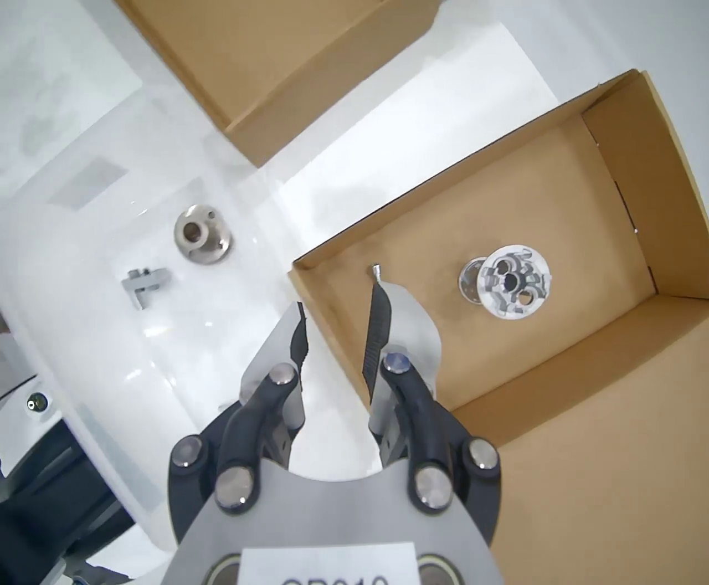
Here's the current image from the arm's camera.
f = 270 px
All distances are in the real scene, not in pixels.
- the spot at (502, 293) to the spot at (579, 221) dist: 137 millimeters.
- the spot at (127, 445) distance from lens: 288 millimeters.
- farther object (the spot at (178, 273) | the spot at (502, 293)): The spot at (178, 273).
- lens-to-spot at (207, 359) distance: 281 millimeters.
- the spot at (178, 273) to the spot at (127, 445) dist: 206 millimeters.
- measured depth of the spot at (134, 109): 251 millimeters.
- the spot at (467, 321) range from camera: 271 millimeters.
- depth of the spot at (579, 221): 257 millimeters.
